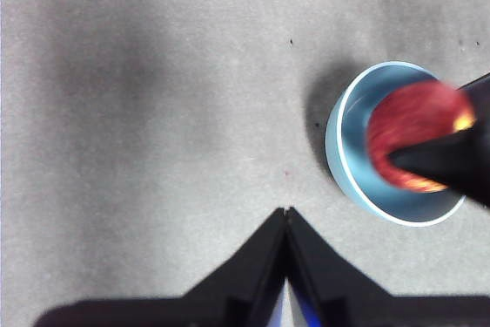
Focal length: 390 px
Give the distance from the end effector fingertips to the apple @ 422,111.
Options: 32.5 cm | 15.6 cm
15.6 cm

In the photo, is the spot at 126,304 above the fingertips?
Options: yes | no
no

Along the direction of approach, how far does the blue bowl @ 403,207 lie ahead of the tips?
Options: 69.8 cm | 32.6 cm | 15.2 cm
15.2 cm

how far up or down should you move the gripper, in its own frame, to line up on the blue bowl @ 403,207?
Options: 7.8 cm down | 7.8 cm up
7.8 cm down

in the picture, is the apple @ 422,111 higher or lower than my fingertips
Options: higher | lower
higher

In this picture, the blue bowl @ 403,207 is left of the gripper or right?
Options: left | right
right

